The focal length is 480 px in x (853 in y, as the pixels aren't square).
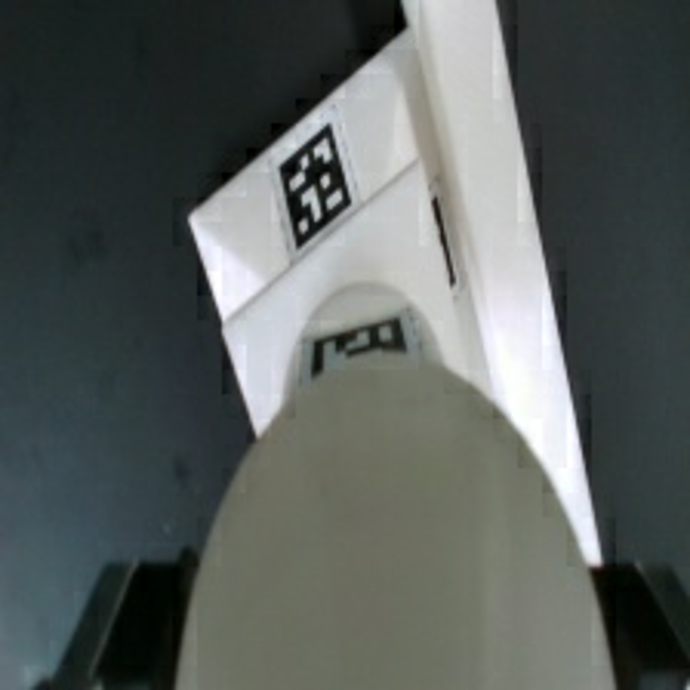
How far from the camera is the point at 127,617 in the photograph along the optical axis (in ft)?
0.270

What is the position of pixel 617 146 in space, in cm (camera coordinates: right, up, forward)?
(10.2, 4.2, 18.7)

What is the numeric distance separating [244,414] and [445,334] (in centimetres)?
9.5

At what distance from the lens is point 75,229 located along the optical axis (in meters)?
0.179

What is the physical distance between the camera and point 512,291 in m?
0.161

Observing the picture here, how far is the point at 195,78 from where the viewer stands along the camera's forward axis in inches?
6.82

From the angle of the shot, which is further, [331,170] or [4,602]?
[4,602]

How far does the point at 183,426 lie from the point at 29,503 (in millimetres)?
64

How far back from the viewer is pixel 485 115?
0.151 m

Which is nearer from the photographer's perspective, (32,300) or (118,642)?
(118,642)

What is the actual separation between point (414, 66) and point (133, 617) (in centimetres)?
13.1

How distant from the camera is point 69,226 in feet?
0.585

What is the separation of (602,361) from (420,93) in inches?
3.96

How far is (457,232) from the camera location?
0.176 m

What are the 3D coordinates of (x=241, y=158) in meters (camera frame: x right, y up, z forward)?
(-0.040, 0.037, 0.179)

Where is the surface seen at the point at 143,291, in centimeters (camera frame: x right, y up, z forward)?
(-7.8, 1.0, 18.4)

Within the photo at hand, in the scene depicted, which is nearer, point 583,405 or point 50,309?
point 50,309

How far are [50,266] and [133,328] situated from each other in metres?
0.031

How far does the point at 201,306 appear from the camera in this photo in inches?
7.33

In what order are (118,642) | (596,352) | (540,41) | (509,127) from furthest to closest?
1. (596,352)
2. (540,41)
3. (509,127)
4. (118,642)

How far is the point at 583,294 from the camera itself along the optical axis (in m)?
0.196

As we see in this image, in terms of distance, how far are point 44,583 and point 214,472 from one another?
0.075m

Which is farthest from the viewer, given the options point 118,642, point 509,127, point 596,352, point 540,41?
point 596,352
